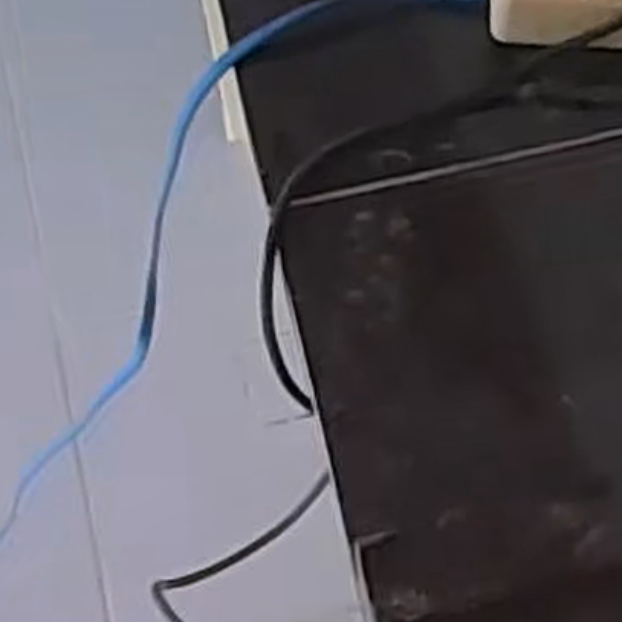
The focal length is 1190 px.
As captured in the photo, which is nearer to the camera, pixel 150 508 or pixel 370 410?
pixel 370 410

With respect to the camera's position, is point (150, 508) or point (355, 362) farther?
point (150, 508)

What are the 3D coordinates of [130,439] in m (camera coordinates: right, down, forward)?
(-0.206, 0.147, 1.394)

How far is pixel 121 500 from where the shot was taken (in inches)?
54.74

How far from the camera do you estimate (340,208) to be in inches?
24.24

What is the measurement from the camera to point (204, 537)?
1.384 meters

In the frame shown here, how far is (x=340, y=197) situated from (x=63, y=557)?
0.880 m

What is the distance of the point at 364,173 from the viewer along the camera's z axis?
0.625m

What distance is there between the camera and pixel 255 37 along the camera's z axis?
64.8 centimetres

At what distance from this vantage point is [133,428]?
139.5cm

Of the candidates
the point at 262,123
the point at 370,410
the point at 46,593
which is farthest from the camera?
the point at 46,593

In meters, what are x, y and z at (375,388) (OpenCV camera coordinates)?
(0.031, 0.038, 0.580)

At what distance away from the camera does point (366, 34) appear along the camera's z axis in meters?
0.652

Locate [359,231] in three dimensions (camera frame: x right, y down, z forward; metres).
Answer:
(0.025, -0.041, 0.616)

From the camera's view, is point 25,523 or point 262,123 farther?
point 25,523

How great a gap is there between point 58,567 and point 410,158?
2.931ft

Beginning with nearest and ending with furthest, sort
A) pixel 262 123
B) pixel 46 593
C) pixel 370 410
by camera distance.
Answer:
pixel 370 410 → pixel 262 123 → pixel 46 593

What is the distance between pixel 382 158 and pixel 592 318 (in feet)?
0.454

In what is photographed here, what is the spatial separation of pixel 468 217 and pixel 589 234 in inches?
2.52

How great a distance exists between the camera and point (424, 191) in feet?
2.045

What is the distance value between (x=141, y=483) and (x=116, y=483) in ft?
0.090

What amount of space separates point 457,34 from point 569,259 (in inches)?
5.60

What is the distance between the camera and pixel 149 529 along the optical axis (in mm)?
1388
